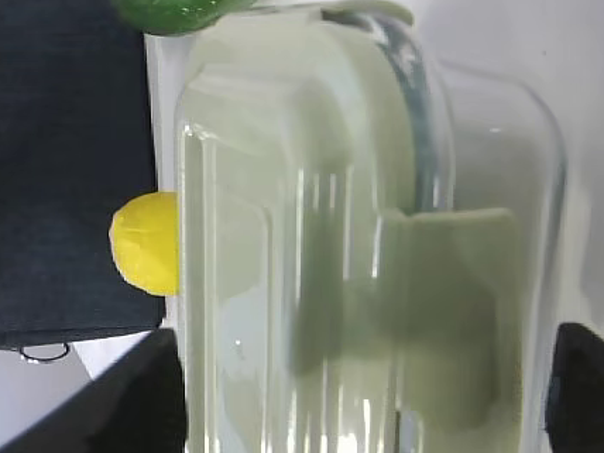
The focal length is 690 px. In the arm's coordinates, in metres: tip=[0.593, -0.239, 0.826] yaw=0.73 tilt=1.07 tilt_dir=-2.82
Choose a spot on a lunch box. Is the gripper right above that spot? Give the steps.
Lunch box: at (337, 266)
Where the gripper would land: (362, 372)
Error right in the image ≈ 0.001 m
Error up in the image ≈ 0.019 m
Image right, in the arm's axes = (cos(yaw), sin(yaw)) = (cos(0.73), sin(0.73)) = (0.745, 0.667)
Image up, in the arm's axes = (-sin(yaw), cos(yaw)) = (-0.667, 0.745)
Move = error right × image right + error up × image up = 0.001 × (0.745, 0.667) + 0.019 × (-0.667, 0.745) = (-0.012, 0.015) m
New position = tip + move = (0.593, -0.239) + (-0.012, 0.015) = (0.581, -0.224) m
Distance to move = √((-0.012)² + 0.015²) = 0.019 m
Lined up (within 0.02 m)? 0.019 < 0.02, so yes
